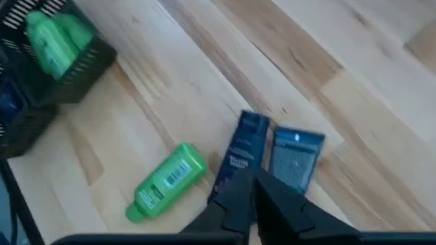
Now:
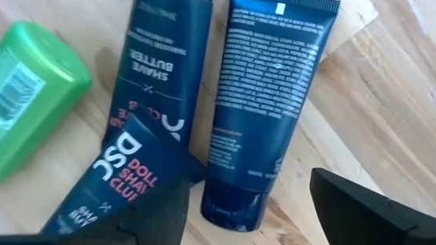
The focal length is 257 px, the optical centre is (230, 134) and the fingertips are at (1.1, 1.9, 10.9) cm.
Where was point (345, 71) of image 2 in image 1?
[331, 167]
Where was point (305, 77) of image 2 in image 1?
[309, 169]
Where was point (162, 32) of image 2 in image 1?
[244, 148]
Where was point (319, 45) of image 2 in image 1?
[315, 154]
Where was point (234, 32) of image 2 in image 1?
[276, 148]
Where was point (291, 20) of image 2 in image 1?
[301, 143]
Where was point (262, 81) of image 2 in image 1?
[288, 170]
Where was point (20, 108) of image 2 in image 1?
[178, 179]
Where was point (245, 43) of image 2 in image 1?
[280, 153]
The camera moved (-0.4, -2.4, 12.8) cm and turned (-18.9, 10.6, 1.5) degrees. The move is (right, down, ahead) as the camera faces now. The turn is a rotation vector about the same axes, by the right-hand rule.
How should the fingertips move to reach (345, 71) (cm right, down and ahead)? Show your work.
In image 1: (331, 167)
Lens distortion: small
Without the rotation = (331, 167) rotated by (18.9, -10.6, -1.5) degrees = (280, 80)
Disparity in x = 280 − 345 = -65 px
Pixels from centre = 280 − 230 = 50 px
Depth = (focal length × move right − pixels from centre × move ahead) ÷ disparity = (257 × (-0.4) − 50 × 12.8) ÷ (-65) = (-102.8 − 640) ÷ (-65) = -742.8 ÷ (-65) = 11.4 cm
Right of the camera = (x − centre x) × depth ÷ focal length = (345 − 230) × 11.4 ÷ 257 = 5.1 cm
Down from the camera = (y − centre y) × depth ÷ focal length = (71 − 134) × 11.4 ÷ 257 = -2.8 cm
From the fingertips = (right, down, depth) − fingertips = (5.1, -2.8, 11.4) − (1.1, 1.9, 10.9) = (4.0, -4.7, 0.5) cm
Between the fingers? no
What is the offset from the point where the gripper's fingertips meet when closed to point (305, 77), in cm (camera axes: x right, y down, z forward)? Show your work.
In image 1: (309, 169)
Lens distortion: small
Without the rotation = (309, 169) rotated by (18.9, -10.6, -1.5) degrees = (259, 82)
Disparity in x = 259 − 305 = -46 px
Pixels from centre = 259 − 230 = 29 px
Depth = (focal length × move right − pixels from centre × move ahead) ÷ disparity = (257 × (-0.4) − 29 × 12.8) ÷ (-46) = (-102.8 − 371.2) ÷ (-46) = -474 ÷ (-46) = 10.3 cm
Right of the camera = (x − centre x) × depth ÷ focal length = (305 − 230) × 10.3 ÷ 257 = 3.0 cm
Down from the camera = (y − centre y) × depth ÷ focal length = (77 − 134) × 10.3 ÷ 257 = -2.3 cm
From the fingertips = (right, down, depth) − fingertips = (3.0, -2.3, 10.3) − (1.1, 1.9, 10.9) = (1.9, -4.2, -0.6) cm
Between the fingers? no
